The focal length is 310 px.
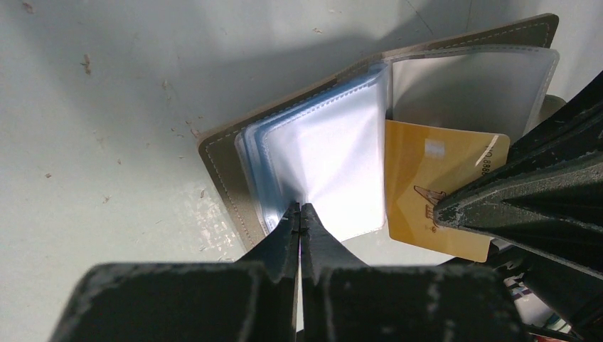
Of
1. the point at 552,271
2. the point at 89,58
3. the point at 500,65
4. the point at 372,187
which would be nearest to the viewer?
the point at 89,58

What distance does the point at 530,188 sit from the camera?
117 mm

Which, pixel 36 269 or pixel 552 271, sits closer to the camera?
pixel 36 269

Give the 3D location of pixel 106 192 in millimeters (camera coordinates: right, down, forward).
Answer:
(-75, 8, 115)

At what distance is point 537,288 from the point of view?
1.051 feet

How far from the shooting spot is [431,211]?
156mm

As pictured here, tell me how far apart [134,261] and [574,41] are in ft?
0.859

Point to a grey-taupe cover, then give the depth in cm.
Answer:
(220, 171), 12.6 cm

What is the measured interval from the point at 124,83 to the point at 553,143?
149mm

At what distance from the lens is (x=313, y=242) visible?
0.095 meters

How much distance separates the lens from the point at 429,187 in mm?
149

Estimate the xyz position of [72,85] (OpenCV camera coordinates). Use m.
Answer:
(-0.071, -0.026, 0.092)

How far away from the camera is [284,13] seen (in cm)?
10.5

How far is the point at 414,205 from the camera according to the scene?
16.0cm

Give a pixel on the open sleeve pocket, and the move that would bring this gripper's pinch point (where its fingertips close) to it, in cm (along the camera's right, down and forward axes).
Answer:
(469, 92), offset (7.0, -5.1, -2.4)

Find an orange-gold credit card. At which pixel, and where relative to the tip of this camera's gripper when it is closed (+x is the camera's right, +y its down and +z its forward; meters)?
[427,178], offset (0.061, -0.016, -0.002)

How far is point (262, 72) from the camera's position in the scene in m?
0.113

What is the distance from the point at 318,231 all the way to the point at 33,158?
0.319 ft

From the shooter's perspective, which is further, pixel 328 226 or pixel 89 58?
pixel 328 226

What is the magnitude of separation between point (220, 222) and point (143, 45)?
0.082 m
